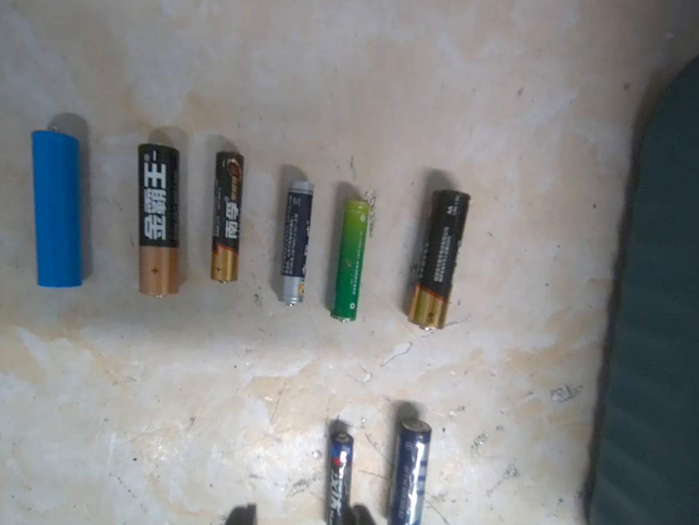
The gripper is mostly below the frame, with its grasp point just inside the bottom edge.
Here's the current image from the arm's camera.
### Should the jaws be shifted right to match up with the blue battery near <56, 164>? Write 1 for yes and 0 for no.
0

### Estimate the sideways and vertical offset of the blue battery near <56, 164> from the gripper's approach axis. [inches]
The in-plane displacement from the gripper axis to the blue battery near <56, 164> amounts to 3.3 inches to the left and 2.8 inches up.

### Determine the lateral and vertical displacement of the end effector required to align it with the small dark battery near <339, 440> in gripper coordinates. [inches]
It's 0.5 inches to the right and 1.1 inches down in the gripper's frame.

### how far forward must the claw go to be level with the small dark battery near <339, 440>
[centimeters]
5.4 centimeters more.

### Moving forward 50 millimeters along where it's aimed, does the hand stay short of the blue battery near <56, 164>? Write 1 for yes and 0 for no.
1

